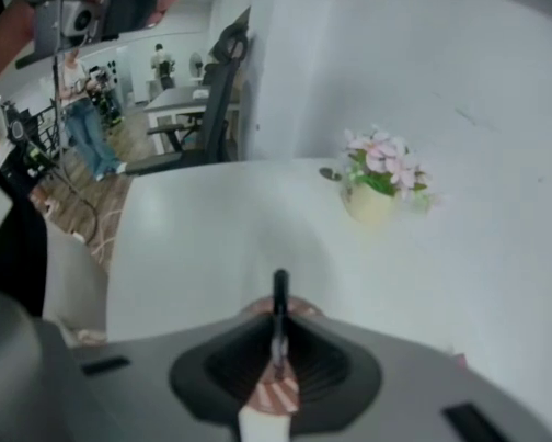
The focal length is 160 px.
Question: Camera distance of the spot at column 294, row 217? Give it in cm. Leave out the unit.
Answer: 31.8

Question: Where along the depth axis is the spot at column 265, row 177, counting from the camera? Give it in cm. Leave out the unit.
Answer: 39.2

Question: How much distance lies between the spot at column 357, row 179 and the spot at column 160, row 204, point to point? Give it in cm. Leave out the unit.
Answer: 38.1

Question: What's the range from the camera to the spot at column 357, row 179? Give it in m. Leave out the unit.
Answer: 0.281

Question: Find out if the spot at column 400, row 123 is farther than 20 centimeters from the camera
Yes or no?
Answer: yes

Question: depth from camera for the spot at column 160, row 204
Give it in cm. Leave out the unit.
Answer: 29.2

